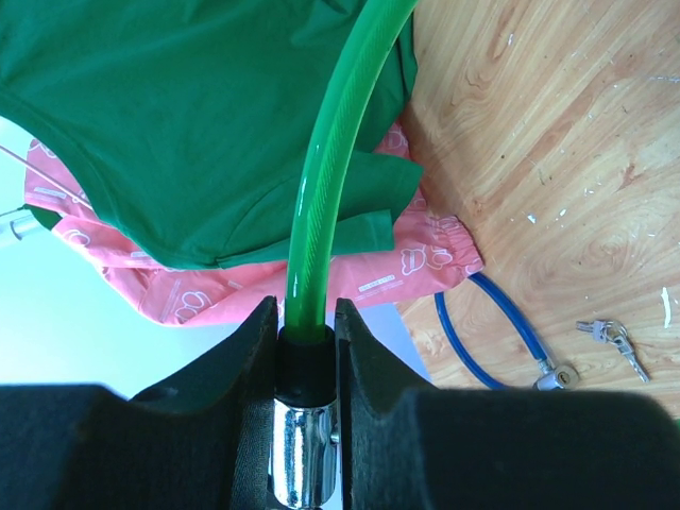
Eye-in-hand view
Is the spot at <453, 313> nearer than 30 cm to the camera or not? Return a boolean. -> False
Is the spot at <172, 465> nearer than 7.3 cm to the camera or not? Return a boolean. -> True
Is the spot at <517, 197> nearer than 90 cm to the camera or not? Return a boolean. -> True
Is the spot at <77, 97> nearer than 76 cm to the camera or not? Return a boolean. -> True
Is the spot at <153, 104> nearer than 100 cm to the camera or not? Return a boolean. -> True
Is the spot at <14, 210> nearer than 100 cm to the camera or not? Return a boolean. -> True
